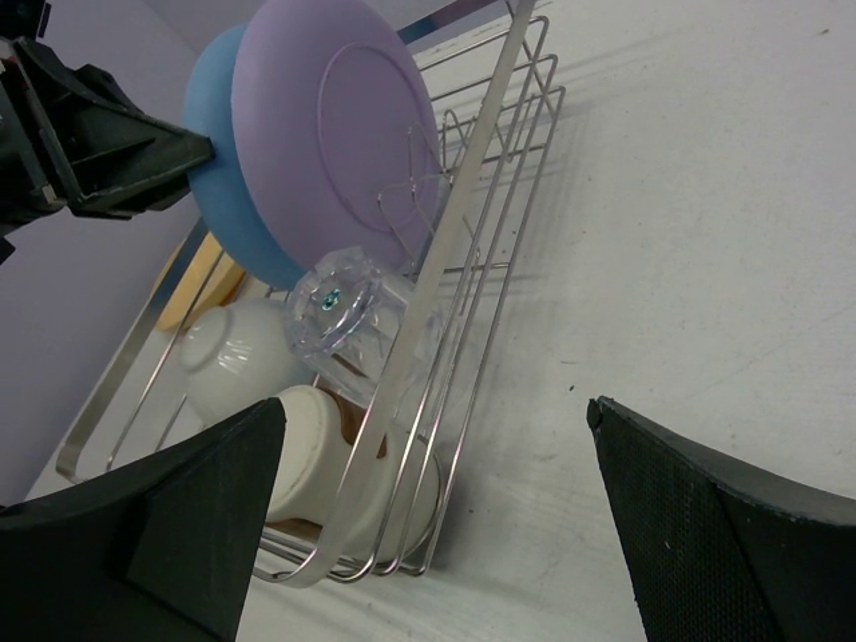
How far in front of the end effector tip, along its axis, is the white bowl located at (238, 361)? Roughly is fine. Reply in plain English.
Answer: The forward offset of the white bowl located at (238, 361) from the gripper's fingertips along the tool axis is 14 cm.
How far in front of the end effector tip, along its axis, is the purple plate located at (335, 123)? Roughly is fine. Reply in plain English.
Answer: The forward offset of the purple plate located at (335, 123) from the gripper's fingertips along the tool axis is 22 cm.
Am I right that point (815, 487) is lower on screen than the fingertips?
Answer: Yes.
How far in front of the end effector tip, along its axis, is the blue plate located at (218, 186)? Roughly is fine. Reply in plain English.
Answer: The forward offset of the blue plate located at (218, 186) from the gripper's fingertips along the tool axis is 19 cm.
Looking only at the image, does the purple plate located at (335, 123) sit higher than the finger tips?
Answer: Yes.
